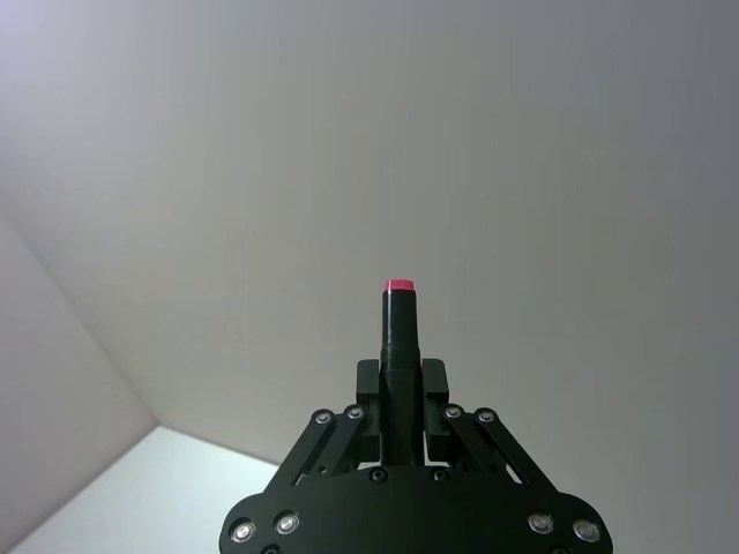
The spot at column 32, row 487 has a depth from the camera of 0.764 meters.
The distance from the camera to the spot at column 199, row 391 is 0.679 meters.
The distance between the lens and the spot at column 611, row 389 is 0.269 meters.
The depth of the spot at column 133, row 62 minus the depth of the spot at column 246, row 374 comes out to -0.189 meters.
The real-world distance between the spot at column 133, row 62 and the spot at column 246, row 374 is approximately 0.348 meters.
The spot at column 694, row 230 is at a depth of 0.200 meters.
